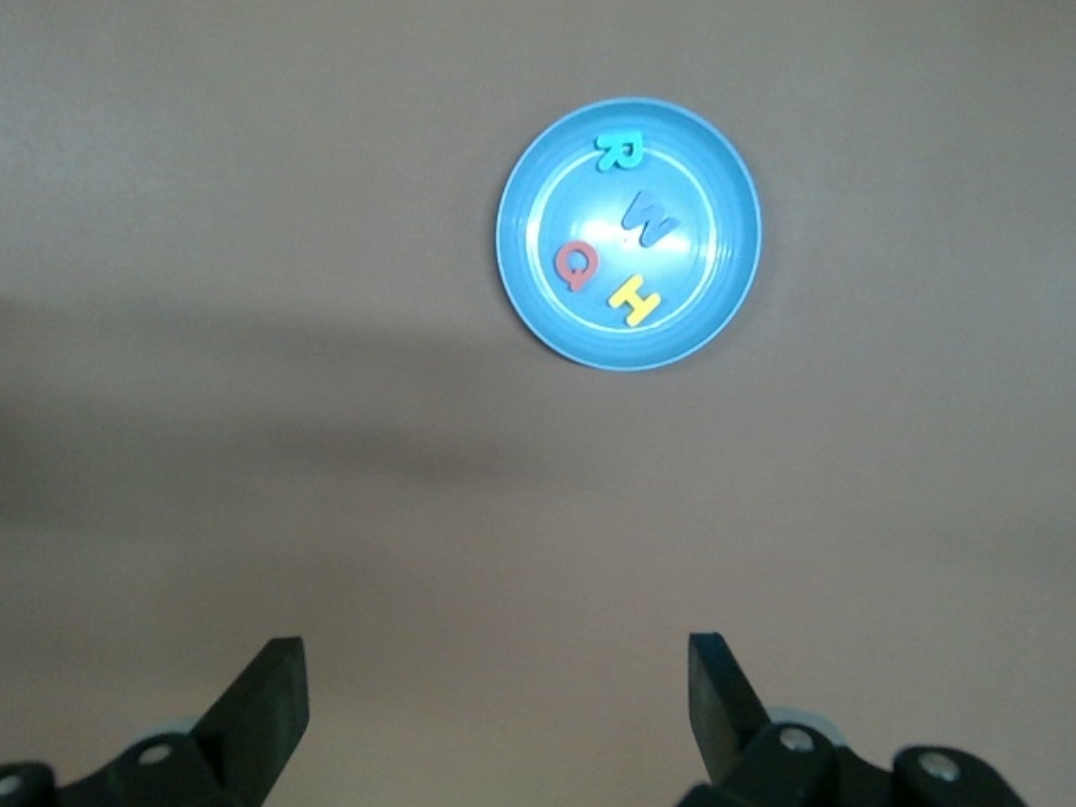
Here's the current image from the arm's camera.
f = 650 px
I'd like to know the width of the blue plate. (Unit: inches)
about 7.7 inches
